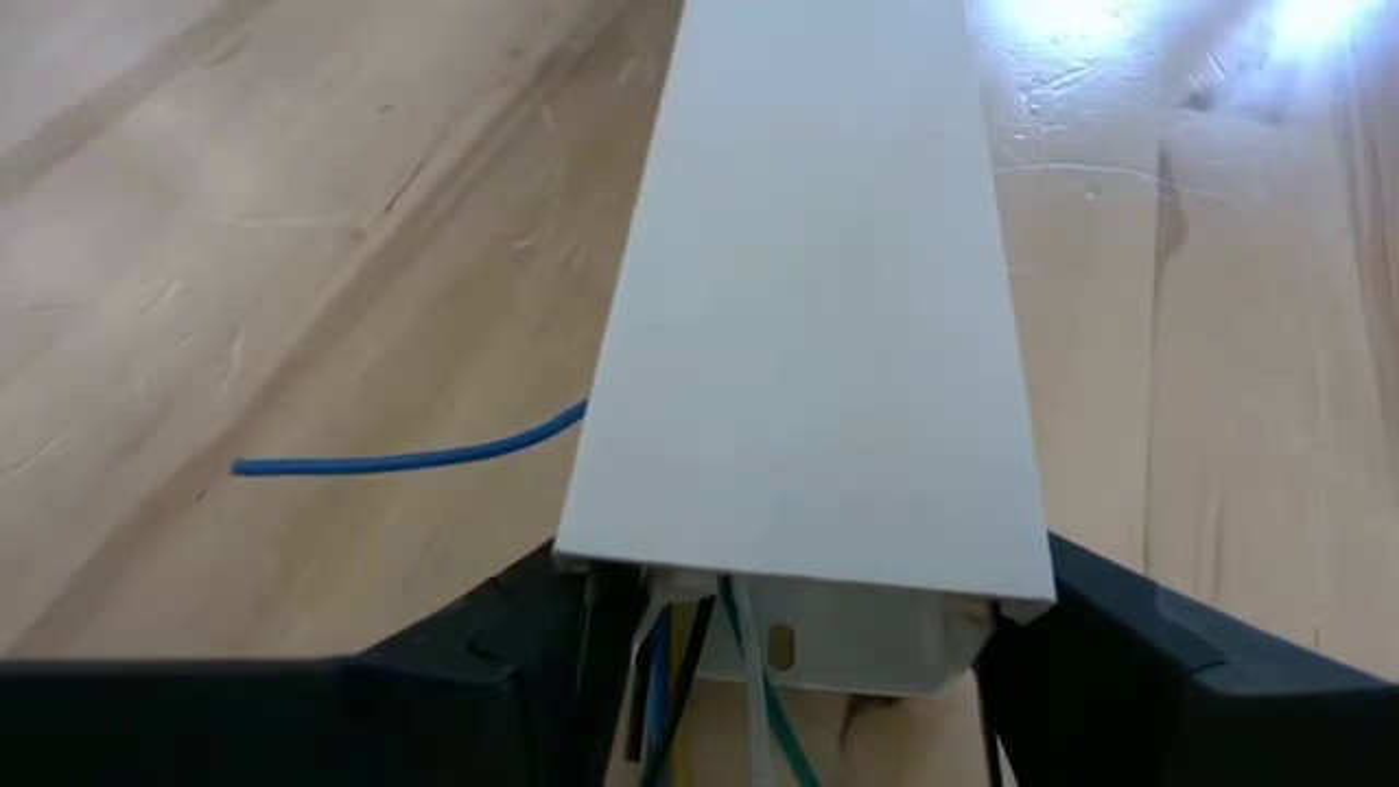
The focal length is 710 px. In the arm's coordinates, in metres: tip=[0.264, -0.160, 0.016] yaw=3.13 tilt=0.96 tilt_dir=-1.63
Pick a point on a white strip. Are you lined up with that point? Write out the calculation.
White strip: at (803, 449)
Where the gripper would land, going straight down: (770, 523)
Error right in the picture ≈ -0.002 m
Error up in the picture ≈ -0.009 m (as if seen from straight overhead; perspective puts the point's pixel above the landing spot)
Picture right, in the arm's axes = (cos(yaw), sin(yaw)) = (cos(3.13), sin(3.13)) = (-1.000, 0.012)
Picture up, in the arm's axes = (-sin(yaw), cos(yaw)) = (-0.012, -1.000)
Move = error right × picture right + error up × picture up = -0.002 × (-1.000, 0.012) + (-0.009) × (-0.012, -1.000) = (0.002, 0.009) m
Target = tip + move = (0.264, -0.160) + (0.002, 0.009) = (0.266, -0.151) m
Distance to move = √(0.002² + 0.009²) = 0.009 m
Lined up (within 0.02 m)? 0.009 < 0.02, so yes
